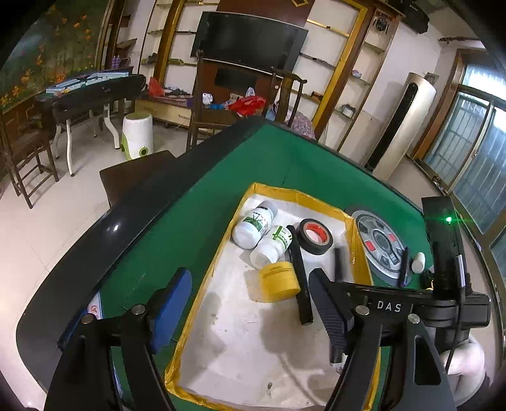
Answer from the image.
The span of the white bottle at [248, 231] from edge to edge is 3.2cm.
